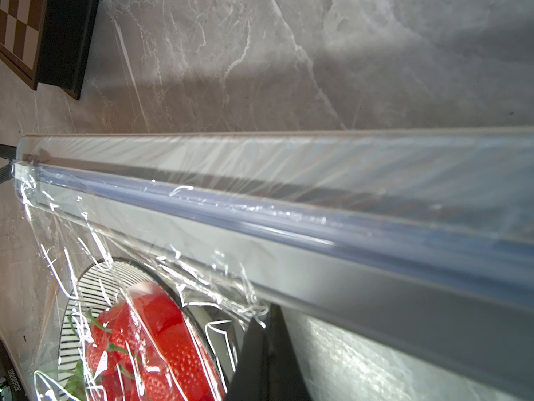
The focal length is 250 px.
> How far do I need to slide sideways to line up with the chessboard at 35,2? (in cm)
23.6 centimetres to the left
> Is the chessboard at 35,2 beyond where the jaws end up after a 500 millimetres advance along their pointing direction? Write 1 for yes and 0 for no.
0
